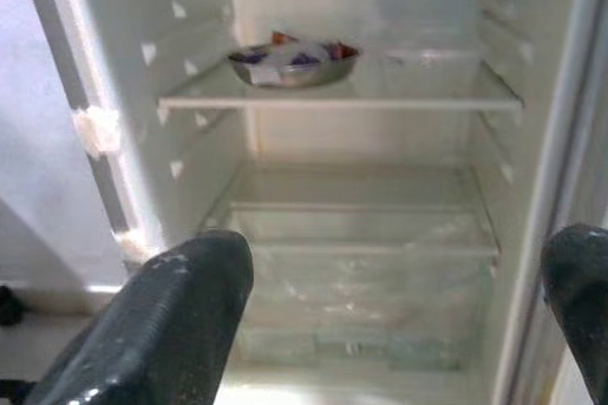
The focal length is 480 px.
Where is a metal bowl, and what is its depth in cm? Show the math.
Pixel: (295, 60)
Edges: (229, 60), (355, 60)
Size in the image = 355 − 229 = 126 px
Actual size ≈ 13.7 cm
Distance = focal length × actual size / size in the image = 480 × 13.7 / 126 = 52.2 cm
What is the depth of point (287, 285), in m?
0.625
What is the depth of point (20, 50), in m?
0.812
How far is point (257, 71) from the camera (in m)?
0.497
